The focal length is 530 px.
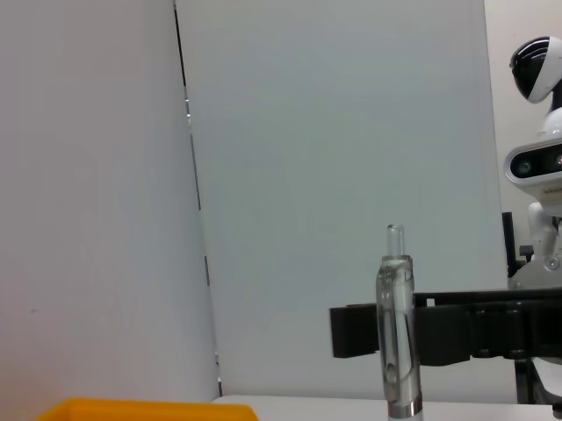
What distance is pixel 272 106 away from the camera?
72.7 cm

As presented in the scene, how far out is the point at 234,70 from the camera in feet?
2.431

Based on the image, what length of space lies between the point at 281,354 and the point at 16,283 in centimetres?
40.5

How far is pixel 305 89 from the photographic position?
0.708 m

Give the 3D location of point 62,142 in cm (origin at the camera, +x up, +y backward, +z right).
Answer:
(6.9, -52.6, -20.7)

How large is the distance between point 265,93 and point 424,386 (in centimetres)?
43.9

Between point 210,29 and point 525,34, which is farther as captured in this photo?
point 525,34

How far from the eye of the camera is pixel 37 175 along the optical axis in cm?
49.1

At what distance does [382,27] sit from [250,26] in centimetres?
17.8

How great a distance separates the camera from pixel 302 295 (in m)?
0.740

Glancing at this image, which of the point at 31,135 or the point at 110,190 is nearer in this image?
the point at 31,135

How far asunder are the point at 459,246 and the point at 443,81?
7.99 inches

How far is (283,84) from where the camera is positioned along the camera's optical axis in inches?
28.27

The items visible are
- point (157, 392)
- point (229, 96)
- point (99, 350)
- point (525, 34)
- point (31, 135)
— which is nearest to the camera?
point (31, 135)

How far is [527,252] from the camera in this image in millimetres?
2299

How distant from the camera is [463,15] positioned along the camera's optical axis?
24.88 inches

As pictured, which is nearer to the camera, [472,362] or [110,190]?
[110,190]

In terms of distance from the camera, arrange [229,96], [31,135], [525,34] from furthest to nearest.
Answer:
1. [525,34]
2. [229,96]
3. [31,135]

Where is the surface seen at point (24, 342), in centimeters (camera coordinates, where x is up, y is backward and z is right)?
(-11.1, -46.0, -21.4)

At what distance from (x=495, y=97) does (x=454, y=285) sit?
1.937m

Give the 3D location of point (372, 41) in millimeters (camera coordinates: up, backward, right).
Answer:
(214, -671, 122)

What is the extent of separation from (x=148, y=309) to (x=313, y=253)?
230 mm

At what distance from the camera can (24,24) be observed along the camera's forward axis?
49.0 centimetres
